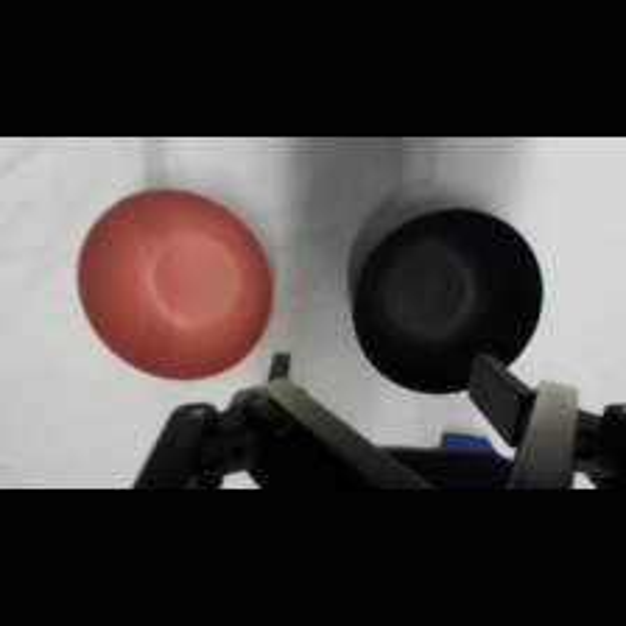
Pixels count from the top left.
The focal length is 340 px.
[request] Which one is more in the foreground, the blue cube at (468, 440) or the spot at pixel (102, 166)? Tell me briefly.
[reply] The spot at pixel (102, 166) is the nearer one.
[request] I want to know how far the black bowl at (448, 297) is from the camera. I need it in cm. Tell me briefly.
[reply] I'd say 36.7 cm.
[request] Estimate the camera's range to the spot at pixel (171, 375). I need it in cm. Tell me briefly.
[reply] The camera is 32.6 cm from the spot at pixel (171, 375).
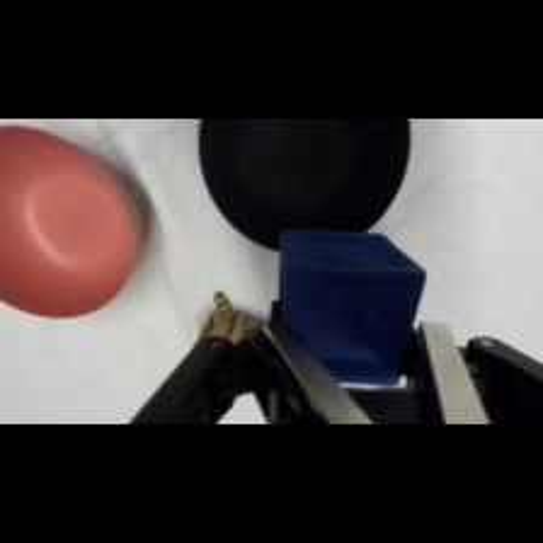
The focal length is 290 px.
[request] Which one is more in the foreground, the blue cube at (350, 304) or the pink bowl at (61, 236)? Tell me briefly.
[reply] The blue cube is the nearer one.
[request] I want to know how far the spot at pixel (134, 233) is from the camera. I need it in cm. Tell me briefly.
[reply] I'd say 26.4 cm.
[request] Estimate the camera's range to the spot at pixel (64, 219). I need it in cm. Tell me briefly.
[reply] The camera is 31.9 cm from the spot at pixel (64, 219).
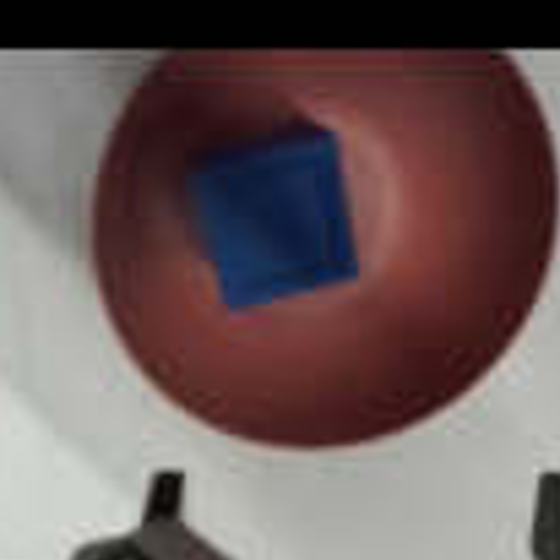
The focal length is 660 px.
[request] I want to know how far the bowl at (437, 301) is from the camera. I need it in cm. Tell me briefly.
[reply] I'd say 30.6 cm.
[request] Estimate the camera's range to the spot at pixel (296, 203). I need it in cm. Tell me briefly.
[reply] The camera is 28.7 cm from the spot at pixel (296, 203).
